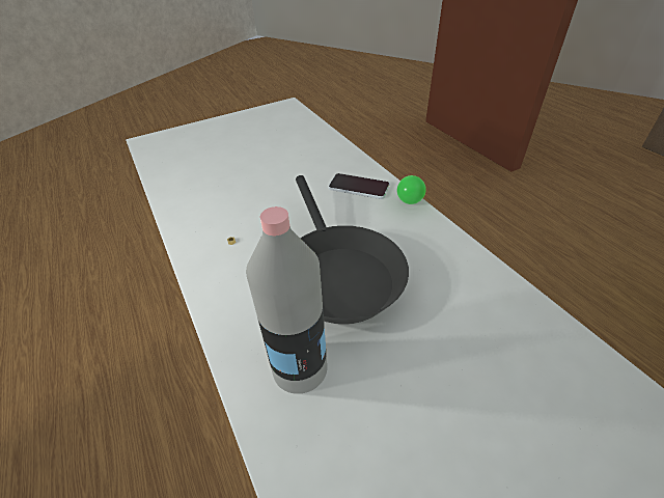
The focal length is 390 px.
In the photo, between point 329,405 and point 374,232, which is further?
point 374,232

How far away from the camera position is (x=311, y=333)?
1.667 feet

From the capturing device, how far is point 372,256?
2.632ft

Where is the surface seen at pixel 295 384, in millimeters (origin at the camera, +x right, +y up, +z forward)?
(-54, -199, 577)

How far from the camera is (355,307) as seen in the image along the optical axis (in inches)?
27.89

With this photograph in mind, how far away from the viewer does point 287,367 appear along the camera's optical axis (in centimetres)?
54.6

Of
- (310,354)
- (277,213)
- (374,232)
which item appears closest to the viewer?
(277,213)

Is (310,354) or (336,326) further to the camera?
(336,326)

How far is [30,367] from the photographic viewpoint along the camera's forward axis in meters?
1.509

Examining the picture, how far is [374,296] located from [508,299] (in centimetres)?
24.6

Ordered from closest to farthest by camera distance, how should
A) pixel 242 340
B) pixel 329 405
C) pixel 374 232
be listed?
pixel 329 405, pixel 242 340, pixel 374 232

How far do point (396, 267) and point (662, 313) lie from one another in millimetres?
1504

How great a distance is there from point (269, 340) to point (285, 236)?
0.167 metres

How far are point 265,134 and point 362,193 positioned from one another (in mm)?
441

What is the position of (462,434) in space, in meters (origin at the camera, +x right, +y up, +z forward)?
(0.181, -0.258, 0.546)

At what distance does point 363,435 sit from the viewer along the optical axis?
55.0cm

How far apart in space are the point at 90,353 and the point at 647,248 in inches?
99.12

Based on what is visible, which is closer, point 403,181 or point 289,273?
point 289,273

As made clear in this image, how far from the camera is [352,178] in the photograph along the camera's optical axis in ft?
3.297

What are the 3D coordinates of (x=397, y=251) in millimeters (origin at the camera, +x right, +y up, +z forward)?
(127, -5, 758)

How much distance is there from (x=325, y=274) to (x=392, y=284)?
132 millimetres

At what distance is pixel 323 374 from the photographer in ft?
1.971

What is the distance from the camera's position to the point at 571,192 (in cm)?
221.8
